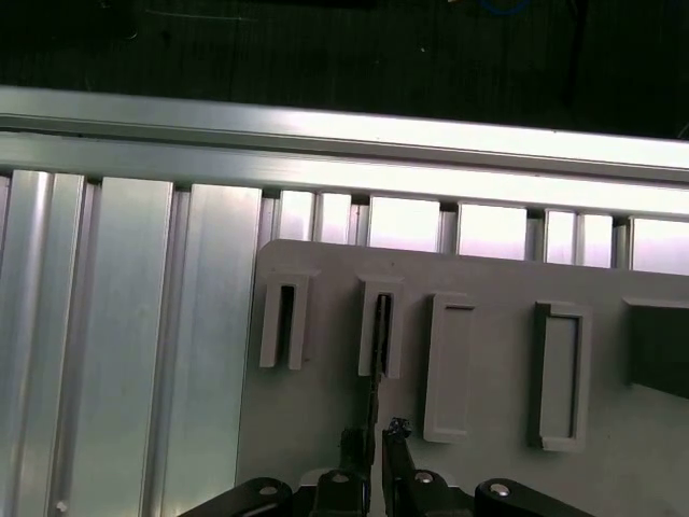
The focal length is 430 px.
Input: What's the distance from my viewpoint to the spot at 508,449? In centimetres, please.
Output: 18 cm.
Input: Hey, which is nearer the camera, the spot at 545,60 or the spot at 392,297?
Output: That would be the spot at 392,297.
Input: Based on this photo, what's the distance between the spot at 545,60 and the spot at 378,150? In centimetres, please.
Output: My estimate is 107 cm.
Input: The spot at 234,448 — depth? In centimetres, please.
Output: 18 cm.
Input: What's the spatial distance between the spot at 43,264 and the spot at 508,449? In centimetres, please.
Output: It's about 21 cm.
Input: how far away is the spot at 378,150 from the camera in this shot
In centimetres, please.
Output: Its depth is about 19 cm.
